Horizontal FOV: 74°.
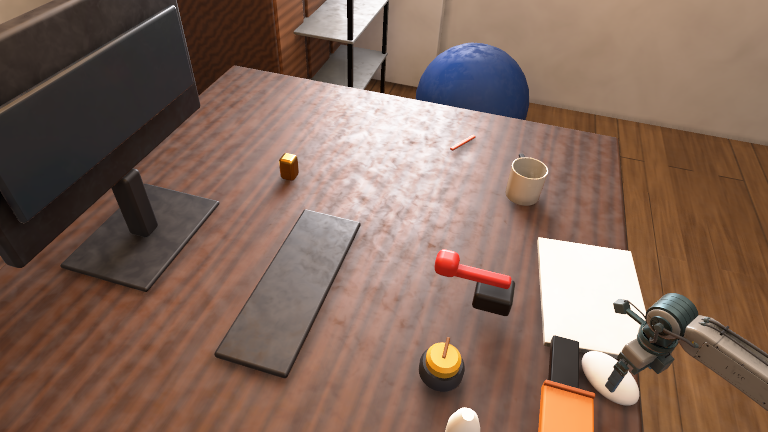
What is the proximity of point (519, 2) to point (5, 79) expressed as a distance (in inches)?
114.44

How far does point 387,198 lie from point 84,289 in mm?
858

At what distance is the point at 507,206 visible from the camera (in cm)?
157.8

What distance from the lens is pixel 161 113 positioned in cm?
133.5

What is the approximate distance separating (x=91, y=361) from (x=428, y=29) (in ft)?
9.225

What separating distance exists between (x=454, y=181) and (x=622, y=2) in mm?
2099

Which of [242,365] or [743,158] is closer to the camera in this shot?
[242,365]

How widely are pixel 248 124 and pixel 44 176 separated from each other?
2.967 feet

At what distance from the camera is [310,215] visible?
148.3 centimetres

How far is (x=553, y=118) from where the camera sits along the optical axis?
3401 mm

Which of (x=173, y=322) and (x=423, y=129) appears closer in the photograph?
(x=173, y=322)

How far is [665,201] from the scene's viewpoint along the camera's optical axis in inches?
110.65

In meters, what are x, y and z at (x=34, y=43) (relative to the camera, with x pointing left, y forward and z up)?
(0.649, 0.940, 0.320)

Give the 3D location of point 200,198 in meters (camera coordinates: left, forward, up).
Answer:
(0.551, 1.521, 0.053)

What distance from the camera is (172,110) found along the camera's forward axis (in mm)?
1376

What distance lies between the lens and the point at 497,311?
1193 millimetres

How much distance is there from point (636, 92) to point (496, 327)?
2.682 metres

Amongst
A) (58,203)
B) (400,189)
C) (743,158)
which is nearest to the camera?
(58,203)

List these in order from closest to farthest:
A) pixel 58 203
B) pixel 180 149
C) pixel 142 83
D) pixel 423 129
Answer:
pixel 58 203 → pixel 142 83 → pixel 180 149 → pixel 423 129

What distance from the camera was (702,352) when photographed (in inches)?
35.55

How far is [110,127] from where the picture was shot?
114.0cm

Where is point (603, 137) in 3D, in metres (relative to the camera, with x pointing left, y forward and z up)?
(-0.819, 1.889, 0.293)
